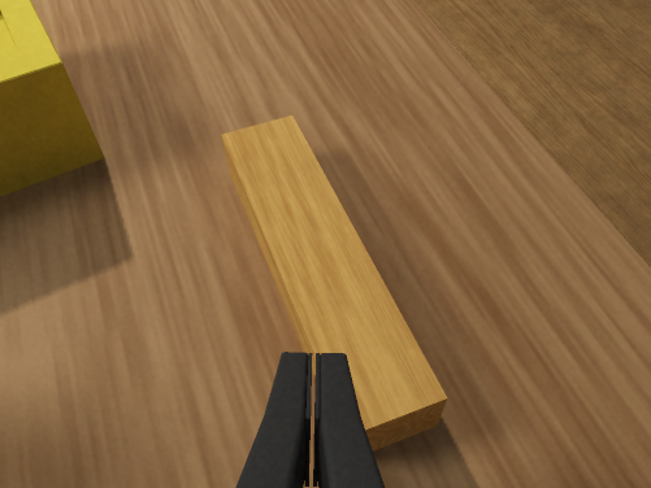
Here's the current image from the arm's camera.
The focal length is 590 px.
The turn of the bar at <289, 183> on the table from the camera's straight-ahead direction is 20 degrees.
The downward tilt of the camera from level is 51 degrees.
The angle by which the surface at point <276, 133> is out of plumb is 90 degrees.
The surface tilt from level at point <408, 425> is 90 degrees.
